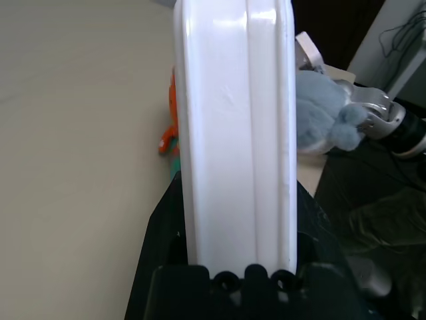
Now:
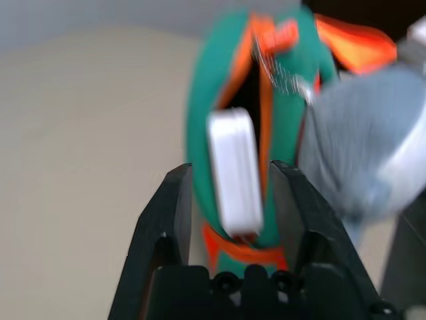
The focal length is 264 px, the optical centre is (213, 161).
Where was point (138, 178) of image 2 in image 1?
[104, 136]
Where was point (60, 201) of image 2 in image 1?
[38, 155]
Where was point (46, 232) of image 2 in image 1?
[31, 180]
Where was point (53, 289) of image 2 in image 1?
[46, 219]
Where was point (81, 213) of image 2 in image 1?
[58, 164]
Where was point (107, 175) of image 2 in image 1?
[77, 133]
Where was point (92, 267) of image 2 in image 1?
[75, 204]
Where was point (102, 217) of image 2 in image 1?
[77, 168]
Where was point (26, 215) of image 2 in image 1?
[9, 167]
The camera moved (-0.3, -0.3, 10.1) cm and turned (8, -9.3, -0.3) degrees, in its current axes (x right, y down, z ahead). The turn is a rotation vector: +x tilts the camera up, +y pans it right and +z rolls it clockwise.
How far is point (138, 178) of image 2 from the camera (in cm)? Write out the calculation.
Same point in image 1: (104, 136)
Lens distortion: small
With the camera's turn undone = (104, 136) rotated by (-8, 9.3, 0.3) degrees = (152, 173)
Parallax in x = 152 - 138 = 14 px
Pixels from centre = 152 - 213 = -61 px
Depth = (focal length × move right - pixels from centre × move ahead) / parallax = (264 × (-0.3) - (-61) × 10.1) / 14 = (-79.2 - (-616.1)) / 14 = 536.9 / 14 = 38.4 cm
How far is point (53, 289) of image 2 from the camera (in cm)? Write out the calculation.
Same point in image 1: (46, 219)
Lens distortion: small
With the camera's turn undone = (46, 219) rotated by (-8, 9.3, 0.3) degrees = (95, 252)
Parallax in x = 95 - 53 = 42 px
Pixels from centre = 95 - 213 = -118 px
Depth = (focal length × move right - pixels from centre × move ahead) / parallax = (264 × (-0.3) - (-118) × 10.1) / 42 = (-79.2 - (-1191.8)) / 42 = 1112.6 / 42 = 26.5 cm
